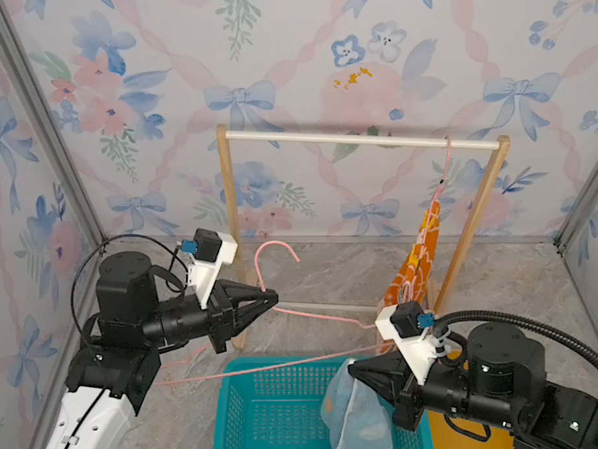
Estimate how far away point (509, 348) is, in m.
0.481
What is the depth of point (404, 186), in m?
1.144
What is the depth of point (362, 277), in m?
1.164
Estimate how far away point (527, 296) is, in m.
1.126
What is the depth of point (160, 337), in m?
0.593
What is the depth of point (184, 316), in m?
0.601
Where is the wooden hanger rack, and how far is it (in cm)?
(228, 161), 78.0 cm
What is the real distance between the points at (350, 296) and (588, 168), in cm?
61.8
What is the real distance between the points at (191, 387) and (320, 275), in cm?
40.1
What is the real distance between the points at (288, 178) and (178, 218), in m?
0.307
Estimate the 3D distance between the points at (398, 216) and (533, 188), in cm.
32.0
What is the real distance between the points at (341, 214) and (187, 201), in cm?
37.7
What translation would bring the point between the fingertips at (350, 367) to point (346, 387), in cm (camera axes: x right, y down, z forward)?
-0.4, 3.0, 2.3
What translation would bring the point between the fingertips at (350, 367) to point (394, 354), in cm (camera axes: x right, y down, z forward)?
5.0, -2.2, -3.8
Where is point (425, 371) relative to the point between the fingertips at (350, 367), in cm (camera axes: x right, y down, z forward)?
8.0, -0.7, -6.9
